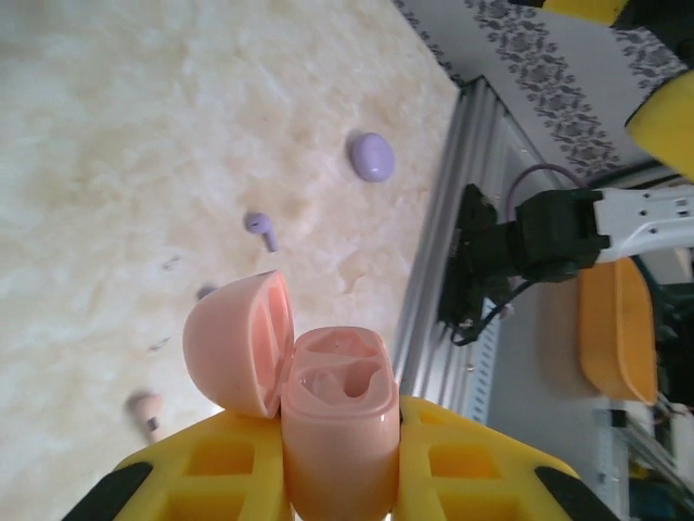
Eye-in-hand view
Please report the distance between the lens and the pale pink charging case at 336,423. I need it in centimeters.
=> Approximately 6.4 centimeters
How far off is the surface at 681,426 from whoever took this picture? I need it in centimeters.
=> Approximately 88.3 centimeters
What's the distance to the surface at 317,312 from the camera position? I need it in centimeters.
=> Approximately 35.5 centimeters
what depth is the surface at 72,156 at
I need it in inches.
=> Approximately 10.0 inches
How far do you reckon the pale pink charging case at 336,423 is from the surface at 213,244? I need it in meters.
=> Approximately 0.259 meters
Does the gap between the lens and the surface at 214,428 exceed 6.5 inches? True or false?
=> False
